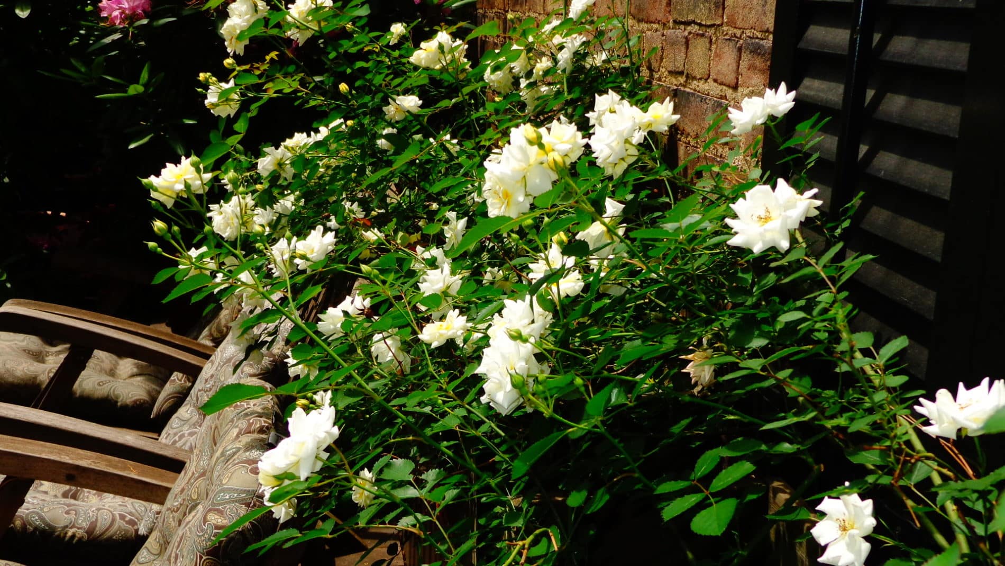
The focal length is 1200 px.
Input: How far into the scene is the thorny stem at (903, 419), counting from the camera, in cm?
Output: Its depth is about 96.3 cm.
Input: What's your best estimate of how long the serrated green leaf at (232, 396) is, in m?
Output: Best guess, 0.059 m.
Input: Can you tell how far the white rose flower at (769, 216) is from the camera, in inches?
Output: Looks like 38.7 in.
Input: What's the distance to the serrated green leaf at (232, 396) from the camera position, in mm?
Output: Approximately 1058 mm.
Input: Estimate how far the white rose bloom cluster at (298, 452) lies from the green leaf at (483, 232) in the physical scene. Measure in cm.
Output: Close to 25.5 cm.
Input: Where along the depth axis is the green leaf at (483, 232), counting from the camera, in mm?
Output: Its depth is about 976 mm.
